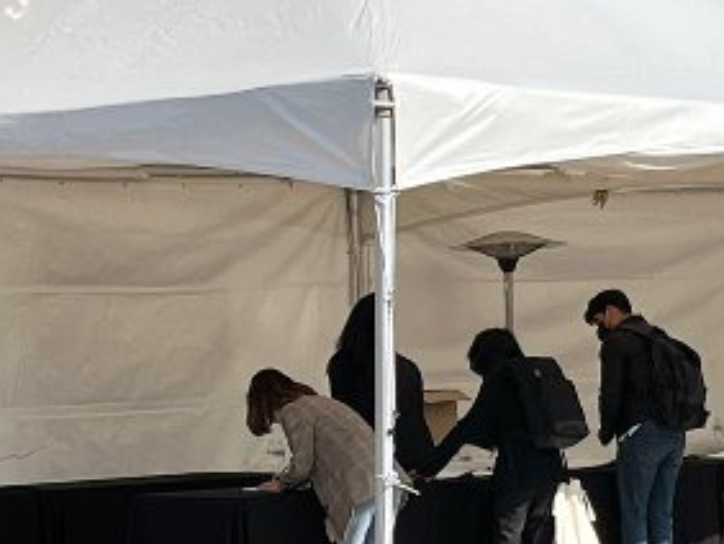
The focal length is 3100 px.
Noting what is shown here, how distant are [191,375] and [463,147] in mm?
5499

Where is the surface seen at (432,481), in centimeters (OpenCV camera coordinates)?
(35, 105, 1558)

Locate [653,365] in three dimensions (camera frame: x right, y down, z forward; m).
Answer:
(1.53, 0.49, 16.30)

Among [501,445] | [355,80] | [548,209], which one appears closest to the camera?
[355,80]

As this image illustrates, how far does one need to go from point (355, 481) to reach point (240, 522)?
1.04m

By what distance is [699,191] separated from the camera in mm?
20522

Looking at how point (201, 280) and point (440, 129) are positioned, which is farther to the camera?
point (201, 280)

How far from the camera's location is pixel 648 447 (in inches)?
642

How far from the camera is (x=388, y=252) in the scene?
12.4 meters

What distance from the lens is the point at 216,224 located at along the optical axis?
59.6ft

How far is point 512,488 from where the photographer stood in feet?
50.9

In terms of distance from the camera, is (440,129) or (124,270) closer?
(440,129)

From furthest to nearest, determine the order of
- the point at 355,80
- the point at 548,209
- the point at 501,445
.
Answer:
the point at 548,209 → the point at 501,445 → the point at 355,80

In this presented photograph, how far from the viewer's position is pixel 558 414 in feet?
50.3

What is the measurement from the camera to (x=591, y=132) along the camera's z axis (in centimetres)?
1325

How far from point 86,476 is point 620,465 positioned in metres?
3.03

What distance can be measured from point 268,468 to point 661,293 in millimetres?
3323

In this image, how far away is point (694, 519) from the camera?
1721 cm

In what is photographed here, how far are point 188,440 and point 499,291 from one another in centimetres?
272

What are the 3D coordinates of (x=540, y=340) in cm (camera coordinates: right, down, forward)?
(116, 44, 2021)

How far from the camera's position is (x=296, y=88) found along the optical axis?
12802 millimetres

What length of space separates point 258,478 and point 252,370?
1.84m

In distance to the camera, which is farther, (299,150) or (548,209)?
(548,209)
